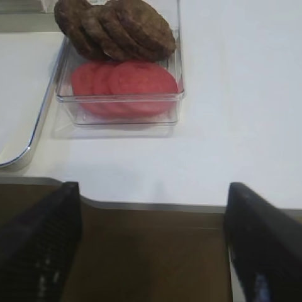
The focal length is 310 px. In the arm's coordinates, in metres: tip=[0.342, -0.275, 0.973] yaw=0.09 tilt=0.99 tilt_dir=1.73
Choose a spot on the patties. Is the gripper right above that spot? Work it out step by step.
Patties: at (116, 26)
Going straight down, the gripper lands at: (172, 281)
Error right in the image ~ -0.051 m
Error up in the image ~ 0.257 m
Image right, in the arm's axes = (cos(yaw), sin(yaw)) = (cos(0.09), sin(0.09)) = (0.996, 0.090)
Image up, in the arm's axes = (-sin(yaw), cos(yaw)) = (-0.090, 0.996)
Move = error right * image right + error up * image up = -0.051 * (0.996, 0.090) + 0.257 * (-0.090, 0.996) = (-0.074, 0.251) m
Target = tip + move = (0.342, -0.275) + (-0.074, 0.251) = (0.268, -0.024) m
Distance to move = sqrt((-0.074)**2 + 0.251**2) = 0.262 m
Lined up (within 0.02 m)? 0.262 >= 0.02, so no
